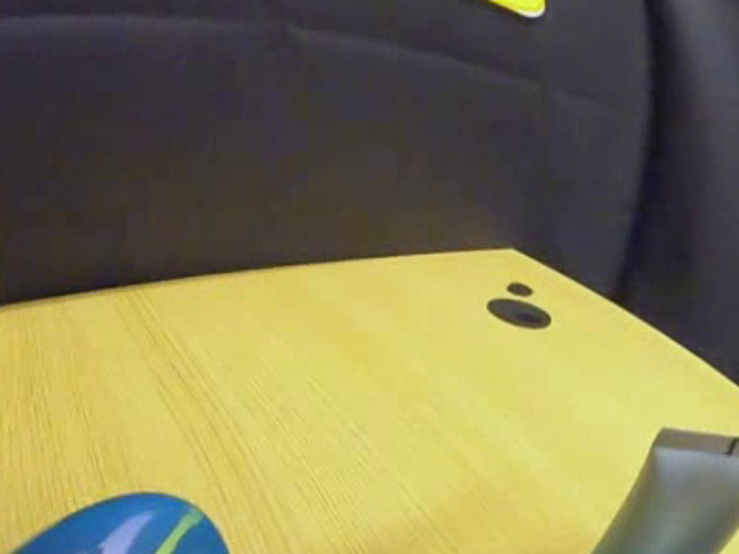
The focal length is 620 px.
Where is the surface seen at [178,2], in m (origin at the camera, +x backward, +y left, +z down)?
(-0.354, 0.098, -0.210)

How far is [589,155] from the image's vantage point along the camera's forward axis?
67.3cm

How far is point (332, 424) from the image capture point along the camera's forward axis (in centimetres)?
31.6

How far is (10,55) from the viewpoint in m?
0.307

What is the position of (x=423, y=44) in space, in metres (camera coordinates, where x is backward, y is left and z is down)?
(-0.480, -0.066, -0.220)

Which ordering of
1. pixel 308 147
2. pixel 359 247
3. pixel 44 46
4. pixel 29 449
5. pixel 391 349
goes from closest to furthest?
1. pixel 29 449
2. pixel 44 46
3. pixel 391 349
4. pixel 308 147
5. pixel 359 247

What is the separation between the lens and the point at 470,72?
52.2 cm

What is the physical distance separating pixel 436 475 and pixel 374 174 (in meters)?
0.308

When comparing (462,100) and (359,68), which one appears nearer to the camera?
(359,68)

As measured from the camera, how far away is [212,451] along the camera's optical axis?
277mm

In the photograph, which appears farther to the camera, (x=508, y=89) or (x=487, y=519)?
(x=508, y=89)

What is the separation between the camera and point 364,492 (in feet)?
0.879

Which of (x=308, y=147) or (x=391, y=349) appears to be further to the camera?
(x=308, y=147)

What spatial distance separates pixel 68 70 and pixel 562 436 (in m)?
0.383

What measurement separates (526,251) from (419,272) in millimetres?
198

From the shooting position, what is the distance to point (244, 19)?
386 millimetres

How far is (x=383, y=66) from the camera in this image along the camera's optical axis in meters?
0.469

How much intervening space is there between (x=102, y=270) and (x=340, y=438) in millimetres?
239

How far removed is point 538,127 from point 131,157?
0.413 metres

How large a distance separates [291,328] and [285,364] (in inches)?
1.95

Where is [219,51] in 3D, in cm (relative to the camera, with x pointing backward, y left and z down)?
(-38.7, 8.3, -17.7)

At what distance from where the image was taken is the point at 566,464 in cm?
31.6

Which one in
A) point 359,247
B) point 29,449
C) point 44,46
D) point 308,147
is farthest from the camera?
point 359,247
